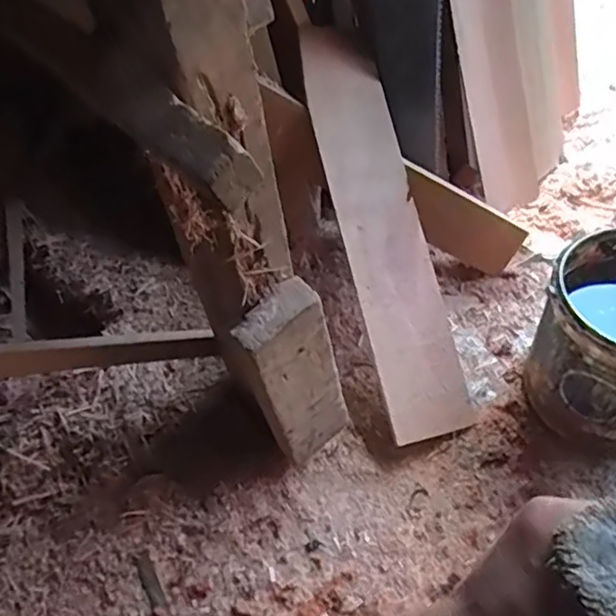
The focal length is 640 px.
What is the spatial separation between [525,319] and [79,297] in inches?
23.25

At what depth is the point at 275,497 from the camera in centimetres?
69.3

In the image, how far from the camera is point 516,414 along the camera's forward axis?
75.9cm

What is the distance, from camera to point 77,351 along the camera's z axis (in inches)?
22.60

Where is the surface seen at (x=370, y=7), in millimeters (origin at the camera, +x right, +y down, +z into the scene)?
(78, -373, 790)

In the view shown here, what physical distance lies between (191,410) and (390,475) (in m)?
0.244

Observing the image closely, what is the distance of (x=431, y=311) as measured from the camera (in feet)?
2.506

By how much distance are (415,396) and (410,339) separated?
0.067m

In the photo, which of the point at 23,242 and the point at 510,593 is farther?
the point at 23,242

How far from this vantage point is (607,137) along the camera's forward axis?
1.091m

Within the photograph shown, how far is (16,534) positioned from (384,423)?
40.9 centimetres

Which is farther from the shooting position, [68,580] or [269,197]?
[68,580]

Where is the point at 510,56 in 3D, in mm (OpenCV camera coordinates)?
(288, -357, 903)

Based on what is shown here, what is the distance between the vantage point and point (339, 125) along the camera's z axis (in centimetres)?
79.2

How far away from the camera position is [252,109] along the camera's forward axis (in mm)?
398

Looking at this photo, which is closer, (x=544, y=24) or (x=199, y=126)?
(x=199, y=126)

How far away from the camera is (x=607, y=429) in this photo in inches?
27.05

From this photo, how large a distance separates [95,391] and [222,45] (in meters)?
0.466

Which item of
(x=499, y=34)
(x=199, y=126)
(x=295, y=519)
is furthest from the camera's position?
(x=499, y=34)

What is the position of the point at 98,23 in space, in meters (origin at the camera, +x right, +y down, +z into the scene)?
(-0.198, -0.268, 0.599)

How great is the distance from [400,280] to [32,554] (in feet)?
1.609

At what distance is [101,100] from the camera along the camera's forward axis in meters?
0.765

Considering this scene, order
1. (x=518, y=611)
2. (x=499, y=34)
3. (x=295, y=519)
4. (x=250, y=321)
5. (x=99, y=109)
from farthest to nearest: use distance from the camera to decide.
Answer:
1. (x=499, y=34)
2. (x=99, y=109)
3. (x=295, y=519)
4. (x=250, y=321)
5. (x=518, y=611)
